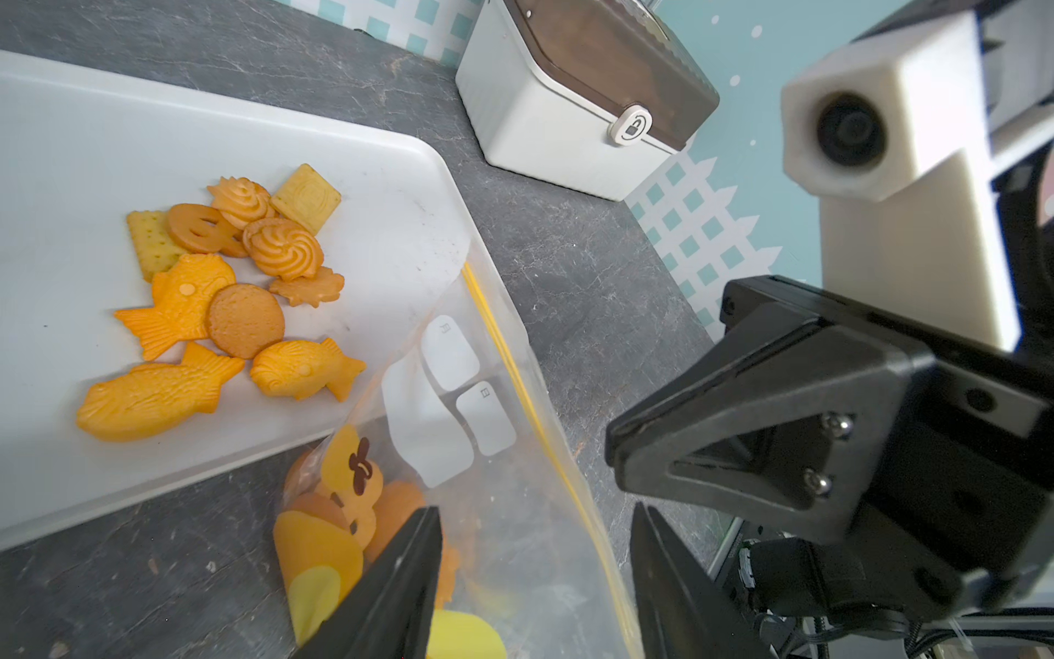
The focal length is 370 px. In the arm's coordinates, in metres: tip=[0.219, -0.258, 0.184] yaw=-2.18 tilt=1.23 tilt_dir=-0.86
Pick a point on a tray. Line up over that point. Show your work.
Tray: pixel (115, 145)
Where the gripper would land: (353, 588)
Gap right in the picture ≈ -0.214 m
Gap up in the picture ≈ 0.213 m
Picture right, in the arm's axes = (cos(yaw), sin(yaw)) = (cos(-2.18), sin(-2.18)) = (-0.572, -0.820)
Picture up, in the arm's axes = (-sin(yaw), cos(yaw)) = (0.820, -0.572)
Move = gap right * picture right + gap up * picture up = -0.214 * (-0.572, -0.820) + 0.213 * (0.820, -0.572) = (0.297, 0.054) m
Target = tip + move = (0.219, -0.258) + (0.297, 0.054) = (0.516, -0.204) m
Distance to move = sqrt(0.297^2 + 0.054^2) = 0.302 m
Lined up to begin with (within 0.02 m)? 0.302 >= 0.02, so no
